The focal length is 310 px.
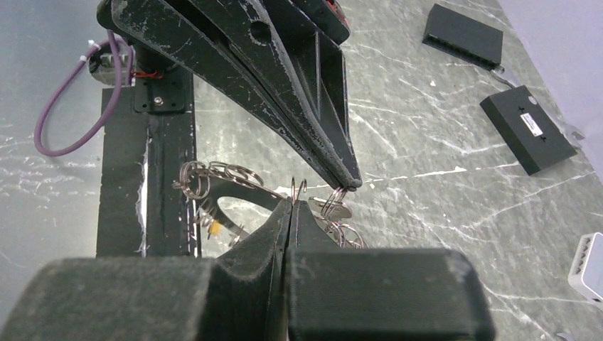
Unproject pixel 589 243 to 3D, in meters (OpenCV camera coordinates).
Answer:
(0.449, 0.118, 0.485)

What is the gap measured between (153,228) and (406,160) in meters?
0.386

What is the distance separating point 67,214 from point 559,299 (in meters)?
0.694

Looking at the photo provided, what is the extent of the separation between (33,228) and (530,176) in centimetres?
74.6

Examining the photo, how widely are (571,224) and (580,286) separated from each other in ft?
0.346

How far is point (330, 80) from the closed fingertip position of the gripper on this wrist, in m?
0.072

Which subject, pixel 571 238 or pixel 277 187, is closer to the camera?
pixel 277 187

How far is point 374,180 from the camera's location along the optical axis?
480 mm

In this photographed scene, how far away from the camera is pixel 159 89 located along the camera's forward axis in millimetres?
466

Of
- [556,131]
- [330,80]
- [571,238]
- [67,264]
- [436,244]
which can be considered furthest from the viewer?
[556,131]

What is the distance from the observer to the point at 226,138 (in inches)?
18.28

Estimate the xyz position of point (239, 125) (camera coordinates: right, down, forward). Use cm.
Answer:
(-10.5, -6.8, 47.7)

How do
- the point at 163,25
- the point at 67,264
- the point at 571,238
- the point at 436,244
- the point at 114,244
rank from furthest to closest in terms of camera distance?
1. the point at 571,238
2. the point at 436,244
3. the point at 114,244
4. the point at 163,25
5. the point at 67,264

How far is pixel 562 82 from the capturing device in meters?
0.617

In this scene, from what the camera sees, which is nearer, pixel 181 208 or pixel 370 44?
pixel 181 208

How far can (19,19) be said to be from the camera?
18.90 inches

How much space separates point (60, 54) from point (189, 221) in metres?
0.336

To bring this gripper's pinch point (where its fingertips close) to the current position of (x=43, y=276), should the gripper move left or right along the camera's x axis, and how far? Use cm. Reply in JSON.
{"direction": "left", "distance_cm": 2.3}

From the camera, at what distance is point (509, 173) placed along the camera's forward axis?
0.532m

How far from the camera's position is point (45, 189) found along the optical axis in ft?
1.275

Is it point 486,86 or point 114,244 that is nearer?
point 114,244

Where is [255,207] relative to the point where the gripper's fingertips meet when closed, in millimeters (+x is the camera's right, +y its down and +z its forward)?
(-66, 35, 281)

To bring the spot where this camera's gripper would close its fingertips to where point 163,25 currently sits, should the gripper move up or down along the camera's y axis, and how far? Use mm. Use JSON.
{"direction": "up", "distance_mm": 74}

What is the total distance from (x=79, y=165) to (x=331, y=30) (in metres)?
0.405

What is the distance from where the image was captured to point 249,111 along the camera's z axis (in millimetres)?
139

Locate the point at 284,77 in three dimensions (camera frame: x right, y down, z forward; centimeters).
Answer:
(-0.9, -3.8, 12.7)

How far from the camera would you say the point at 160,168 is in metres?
0.425
